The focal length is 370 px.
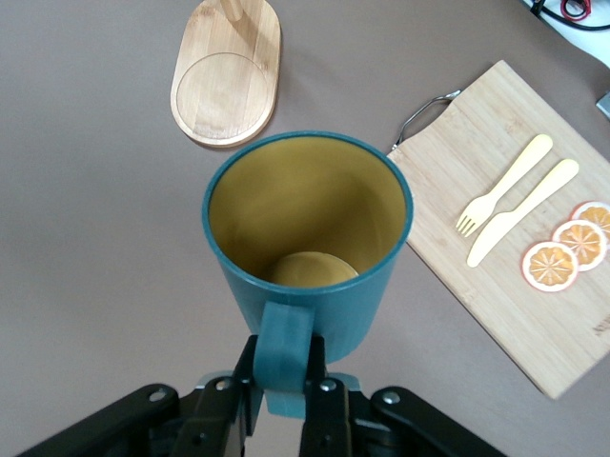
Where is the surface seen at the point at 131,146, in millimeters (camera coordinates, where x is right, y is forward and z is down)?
(-234, 486, -115)

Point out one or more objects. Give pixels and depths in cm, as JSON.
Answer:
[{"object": "cup", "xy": [315, 219], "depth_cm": 20.2}]

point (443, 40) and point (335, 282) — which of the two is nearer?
point (335, 282)

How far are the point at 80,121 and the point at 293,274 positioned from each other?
0.439m

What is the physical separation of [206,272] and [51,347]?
0.216 m

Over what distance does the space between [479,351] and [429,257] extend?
12.5cm

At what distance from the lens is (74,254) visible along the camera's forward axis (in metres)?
0.472

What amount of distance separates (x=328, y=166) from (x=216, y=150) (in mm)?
340

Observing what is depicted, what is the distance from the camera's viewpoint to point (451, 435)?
9.4 centimetres

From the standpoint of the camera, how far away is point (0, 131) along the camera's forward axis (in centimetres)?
49.9

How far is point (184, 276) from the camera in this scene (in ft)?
1.510

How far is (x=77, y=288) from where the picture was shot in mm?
466

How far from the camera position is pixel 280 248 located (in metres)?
0.218

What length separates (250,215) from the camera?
0.180m

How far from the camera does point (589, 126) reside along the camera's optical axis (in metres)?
0.451

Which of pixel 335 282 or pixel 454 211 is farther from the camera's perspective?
pixel 454 211

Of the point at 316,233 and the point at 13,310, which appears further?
the point at 13,310

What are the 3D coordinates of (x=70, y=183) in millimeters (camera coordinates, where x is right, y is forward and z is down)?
(-314, 484, -65)
